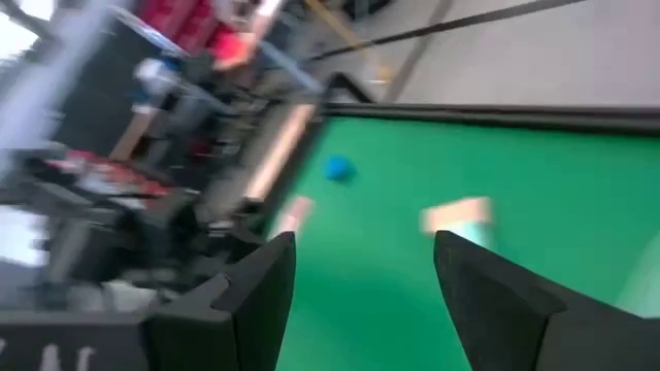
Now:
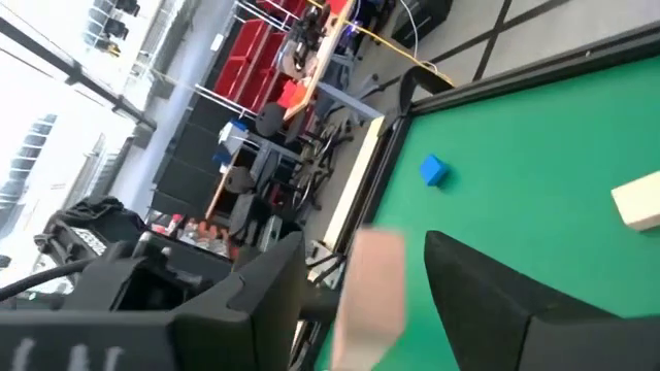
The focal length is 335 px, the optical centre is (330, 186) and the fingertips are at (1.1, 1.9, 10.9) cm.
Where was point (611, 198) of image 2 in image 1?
[418, 214]
